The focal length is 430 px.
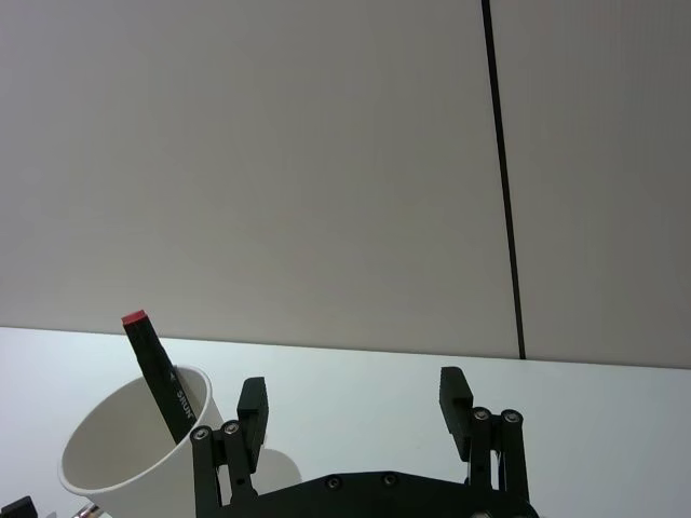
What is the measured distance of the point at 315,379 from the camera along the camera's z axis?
1.304 feet

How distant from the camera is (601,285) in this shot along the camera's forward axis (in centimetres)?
28.2

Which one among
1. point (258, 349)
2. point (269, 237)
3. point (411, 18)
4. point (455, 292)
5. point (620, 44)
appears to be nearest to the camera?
point (620, 44)

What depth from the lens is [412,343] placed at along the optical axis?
1.262 feet

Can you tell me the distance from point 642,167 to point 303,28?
0.214 metres

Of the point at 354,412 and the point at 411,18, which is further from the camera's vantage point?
the point at 354,412

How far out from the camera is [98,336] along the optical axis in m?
0.566

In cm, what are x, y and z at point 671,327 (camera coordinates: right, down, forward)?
(21.9, 4.5, 28.0)

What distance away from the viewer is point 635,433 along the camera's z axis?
0.278 meters

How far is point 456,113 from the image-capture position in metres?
0.256

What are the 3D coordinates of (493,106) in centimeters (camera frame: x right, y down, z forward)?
(8.8, -8.9, 24.6)

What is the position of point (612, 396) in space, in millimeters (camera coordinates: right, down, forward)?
(193, 98, 301)

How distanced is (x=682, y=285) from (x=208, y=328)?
0.442 metres

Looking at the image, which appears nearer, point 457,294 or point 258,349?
point 457,294

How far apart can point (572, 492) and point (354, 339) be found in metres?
0.211

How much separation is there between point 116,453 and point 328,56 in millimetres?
281

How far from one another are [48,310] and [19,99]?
0.352m

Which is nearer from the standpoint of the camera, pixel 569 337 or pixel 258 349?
pixel 569 337

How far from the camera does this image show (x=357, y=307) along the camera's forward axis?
385 mm

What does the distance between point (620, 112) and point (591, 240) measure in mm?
80

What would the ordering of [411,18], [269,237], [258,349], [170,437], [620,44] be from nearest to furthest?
[620,44] < [411,18] < [170,437] < [269,237] < [258,349]

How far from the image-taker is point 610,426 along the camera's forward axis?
28.6 cm

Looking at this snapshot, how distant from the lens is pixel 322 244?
35.9cm
